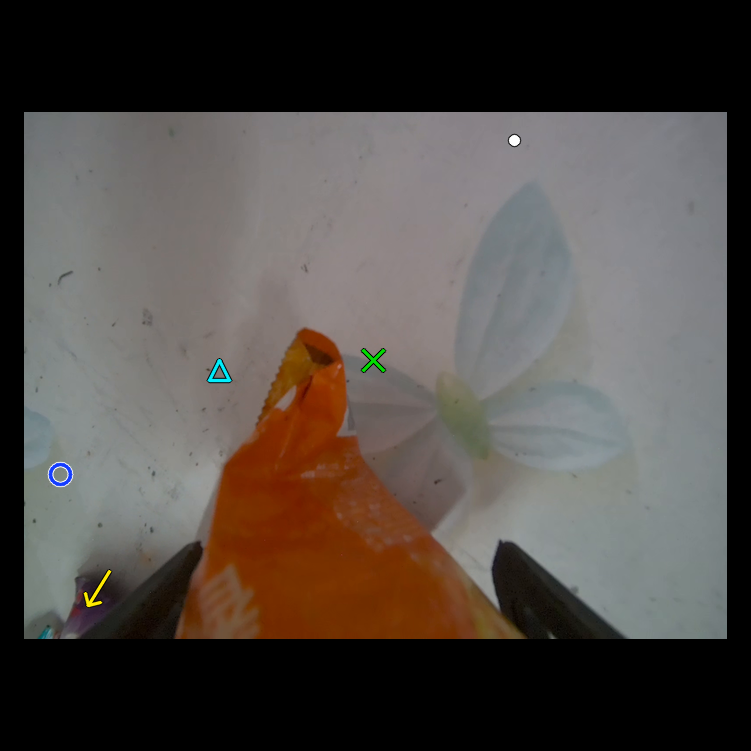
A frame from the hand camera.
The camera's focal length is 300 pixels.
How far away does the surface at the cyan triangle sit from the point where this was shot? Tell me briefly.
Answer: About 115 mm from the camera.
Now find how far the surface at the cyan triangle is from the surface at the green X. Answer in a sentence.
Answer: That's roughly 63 mm.
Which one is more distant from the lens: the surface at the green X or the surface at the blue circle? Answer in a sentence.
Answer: The surface at the blue circle is the more distant one.
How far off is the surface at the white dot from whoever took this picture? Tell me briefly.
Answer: Roughly 97 mm from the viewpoint.
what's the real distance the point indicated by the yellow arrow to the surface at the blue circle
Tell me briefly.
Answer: Somewhere around 60 mm.
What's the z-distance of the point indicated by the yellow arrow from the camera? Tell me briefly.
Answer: Roughly 118 mm from the viewpoint.
